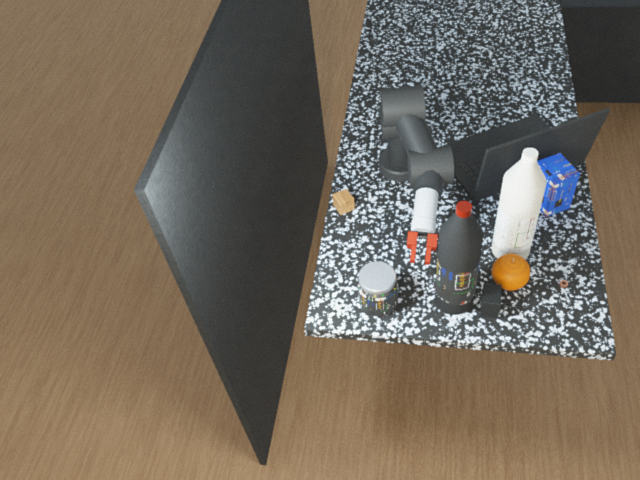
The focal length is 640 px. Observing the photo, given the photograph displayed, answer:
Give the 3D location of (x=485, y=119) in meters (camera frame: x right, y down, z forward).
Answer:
(0.478, -0.348, 1.835)

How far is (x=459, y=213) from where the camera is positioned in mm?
1214

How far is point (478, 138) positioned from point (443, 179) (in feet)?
1.13

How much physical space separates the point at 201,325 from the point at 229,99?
0.56m

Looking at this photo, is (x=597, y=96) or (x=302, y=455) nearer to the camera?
(x=302, y=455)

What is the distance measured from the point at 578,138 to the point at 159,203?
102.1 centimetres

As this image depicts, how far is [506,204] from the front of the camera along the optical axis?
137.4 cm

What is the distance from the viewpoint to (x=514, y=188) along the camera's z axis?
1.33m

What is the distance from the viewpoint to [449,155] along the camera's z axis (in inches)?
58.25

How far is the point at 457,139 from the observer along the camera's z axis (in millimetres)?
1792

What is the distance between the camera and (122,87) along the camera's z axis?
3.64 metres

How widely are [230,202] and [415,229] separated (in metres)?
0.48

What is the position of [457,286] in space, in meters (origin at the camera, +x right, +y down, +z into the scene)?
(0.290, 0.098, 1.342)

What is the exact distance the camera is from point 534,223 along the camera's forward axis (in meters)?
1.41

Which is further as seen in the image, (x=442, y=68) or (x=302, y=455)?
(x=302, y=455)

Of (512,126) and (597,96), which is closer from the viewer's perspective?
(512,126)

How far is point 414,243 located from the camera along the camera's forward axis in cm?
142.8
